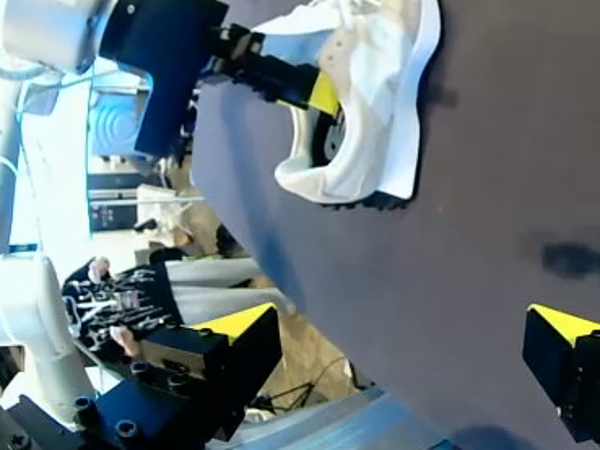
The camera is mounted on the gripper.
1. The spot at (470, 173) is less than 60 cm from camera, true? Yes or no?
Yes.
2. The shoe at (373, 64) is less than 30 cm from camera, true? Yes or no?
Yes.
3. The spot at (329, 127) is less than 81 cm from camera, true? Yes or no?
Yes.
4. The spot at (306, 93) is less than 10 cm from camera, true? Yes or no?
No.
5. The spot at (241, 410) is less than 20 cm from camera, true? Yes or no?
Yes.
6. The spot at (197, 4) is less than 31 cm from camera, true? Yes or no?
Yes.
